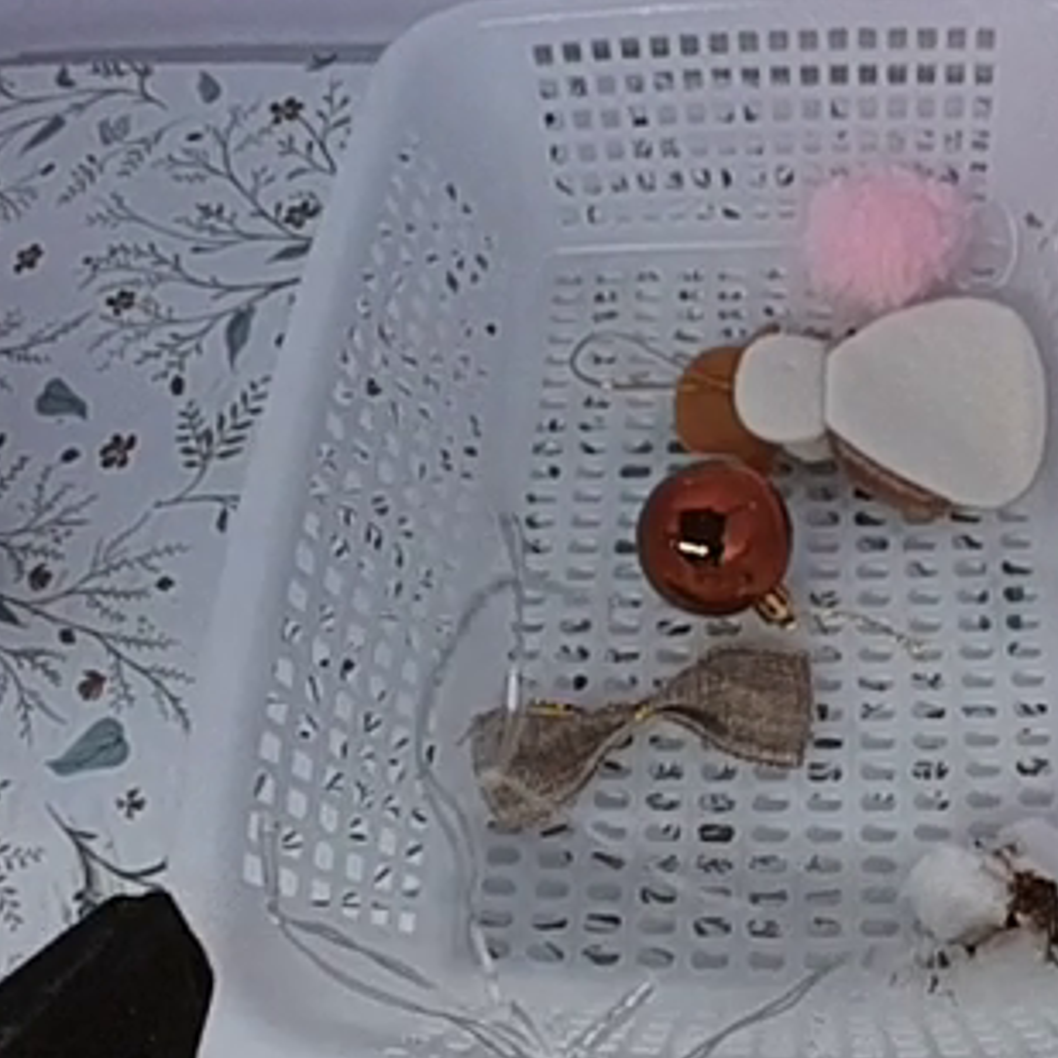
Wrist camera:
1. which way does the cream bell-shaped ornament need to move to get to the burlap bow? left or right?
left
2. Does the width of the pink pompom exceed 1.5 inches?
yes
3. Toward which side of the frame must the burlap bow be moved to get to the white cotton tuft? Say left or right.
right
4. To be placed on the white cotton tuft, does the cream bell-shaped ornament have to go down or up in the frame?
down
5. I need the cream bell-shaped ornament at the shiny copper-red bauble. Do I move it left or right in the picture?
left
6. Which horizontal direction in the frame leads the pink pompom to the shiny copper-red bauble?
left
